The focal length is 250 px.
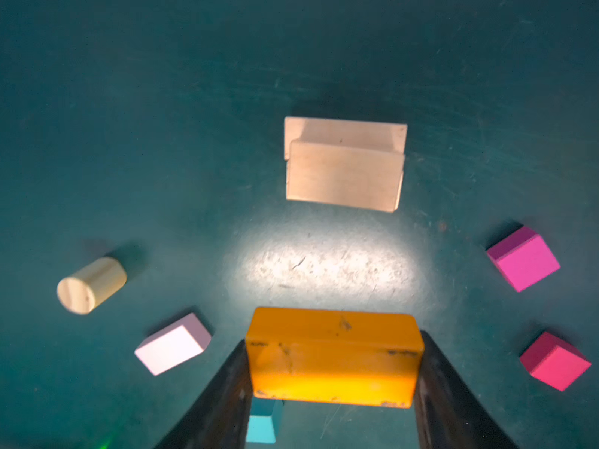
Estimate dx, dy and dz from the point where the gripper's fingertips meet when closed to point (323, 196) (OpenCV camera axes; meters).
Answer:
(0.005, -0.059, 0.038)

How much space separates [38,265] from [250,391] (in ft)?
0.870

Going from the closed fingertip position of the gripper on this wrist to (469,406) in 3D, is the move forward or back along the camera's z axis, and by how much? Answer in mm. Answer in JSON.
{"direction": "back", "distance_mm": 35}

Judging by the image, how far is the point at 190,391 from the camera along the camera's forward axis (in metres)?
0.276

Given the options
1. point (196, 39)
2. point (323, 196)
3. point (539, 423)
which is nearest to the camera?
point (323, 196)

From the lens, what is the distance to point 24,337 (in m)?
0.290

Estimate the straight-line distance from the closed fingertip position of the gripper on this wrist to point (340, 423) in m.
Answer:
0.211

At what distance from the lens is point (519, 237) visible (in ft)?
0.513

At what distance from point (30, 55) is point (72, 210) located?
10.5 cm

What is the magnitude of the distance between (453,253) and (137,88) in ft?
0.816

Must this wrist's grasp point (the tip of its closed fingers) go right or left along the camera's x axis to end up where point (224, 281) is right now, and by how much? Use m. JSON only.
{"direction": "left", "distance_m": 0.070}

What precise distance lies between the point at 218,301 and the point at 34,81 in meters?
0.199

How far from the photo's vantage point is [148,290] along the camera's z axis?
0.240 metres

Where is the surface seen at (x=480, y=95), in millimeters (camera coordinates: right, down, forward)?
(111, -74, 140)

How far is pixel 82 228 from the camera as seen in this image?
0.230 meters

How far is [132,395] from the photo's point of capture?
293mm

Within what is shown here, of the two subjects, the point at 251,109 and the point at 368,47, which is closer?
the point at 368,47

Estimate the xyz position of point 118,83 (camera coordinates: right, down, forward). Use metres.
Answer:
(-0.123, -0.091, 0.181)

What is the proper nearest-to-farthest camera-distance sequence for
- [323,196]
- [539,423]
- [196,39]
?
1. [323,196]
2. [196,39]
3. [539,423]

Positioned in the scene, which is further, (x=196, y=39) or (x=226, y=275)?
(x=226, y=275)

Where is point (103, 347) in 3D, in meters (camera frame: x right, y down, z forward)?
(-0.189, 0.111, 0.276)

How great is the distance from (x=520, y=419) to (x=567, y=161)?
8.42 inches

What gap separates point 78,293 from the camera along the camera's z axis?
21.2cm

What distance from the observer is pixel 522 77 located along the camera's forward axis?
0.132 meters

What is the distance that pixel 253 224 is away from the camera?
19.9 cm

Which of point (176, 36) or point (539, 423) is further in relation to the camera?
point (539, 423)

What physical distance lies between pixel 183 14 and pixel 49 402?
397 mm
